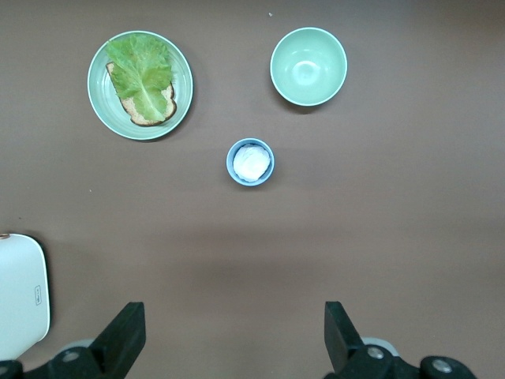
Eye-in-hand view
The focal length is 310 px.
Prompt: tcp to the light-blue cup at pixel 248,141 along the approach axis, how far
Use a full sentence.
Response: In the pointing direction, the distance still to close between the jaws and the light-blue cup at pixel 248,141 is 0.393 m.

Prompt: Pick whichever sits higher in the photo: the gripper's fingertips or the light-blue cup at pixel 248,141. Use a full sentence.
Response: The light-blue cup at pixel 248,141 is higher in the photo.

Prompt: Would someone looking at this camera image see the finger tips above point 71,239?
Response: No.

